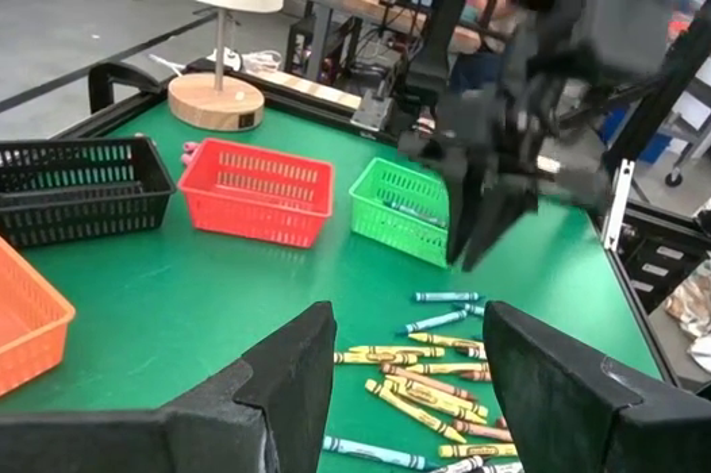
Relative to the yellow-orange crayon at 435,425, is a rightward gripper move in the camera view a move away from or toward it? Toward.
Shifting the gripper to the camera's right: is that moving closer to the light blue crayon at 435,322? Yes.
